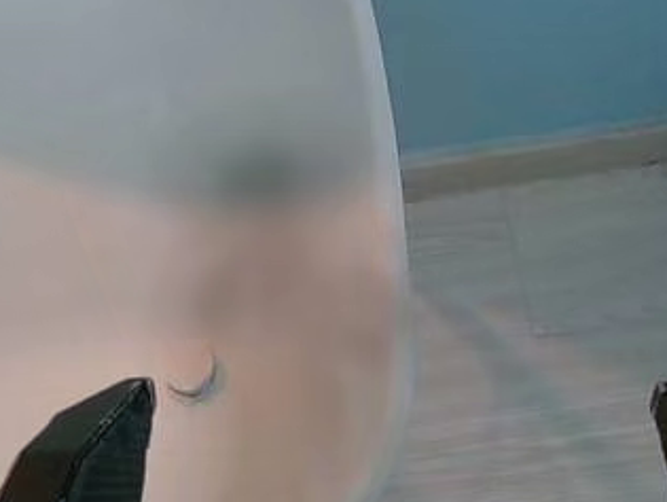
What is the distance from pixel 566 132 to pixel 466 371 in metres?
0.25

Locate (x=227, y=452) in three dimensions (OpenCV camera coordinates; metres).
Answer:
(-0.050, 0.095, 0.402)

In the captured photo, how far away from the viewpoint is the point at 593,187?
89.6cm

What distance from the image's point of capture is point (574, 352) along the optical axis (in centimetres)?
82.2

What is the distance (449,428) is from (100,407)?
2.495 feet

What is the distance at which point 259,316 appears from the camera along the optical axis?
42.8 cm

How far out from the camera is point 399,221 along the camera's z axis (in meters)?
0.42

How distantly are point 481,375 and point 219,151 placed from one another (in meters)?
0.46

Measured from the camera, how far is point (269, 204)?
0.45 m

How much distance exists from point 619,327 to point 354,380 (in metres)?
0.51

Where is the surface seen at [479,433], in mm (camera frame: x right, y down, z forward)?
(142, 177, 822)

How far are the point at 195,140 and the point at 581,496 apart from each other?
1.712 ft

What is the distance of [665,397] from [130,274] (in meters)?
0.37

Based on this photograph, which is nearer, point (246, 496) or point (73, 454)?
point (73, 454)

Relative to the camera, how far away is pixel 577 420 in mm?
800

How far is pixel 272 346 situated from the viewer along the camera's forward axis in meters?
0.42

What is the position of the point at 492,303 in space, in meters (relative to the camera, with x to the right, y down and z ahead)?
(0.157, 0.053, 0.847)

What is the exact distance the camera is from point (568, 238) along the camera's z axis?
2.861ft

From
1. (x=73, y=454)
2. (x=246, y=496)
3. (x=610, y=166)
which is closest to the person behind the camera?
(x=73, y=454)

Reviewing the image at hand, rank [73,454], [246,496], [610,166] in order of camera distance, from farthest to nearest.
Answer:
[610,166] > [246,496] > [73,454]

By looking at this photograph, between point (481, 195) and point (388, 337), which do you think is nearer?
point (388, 337)

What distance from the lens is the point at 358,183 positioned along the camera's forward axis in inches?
16.91
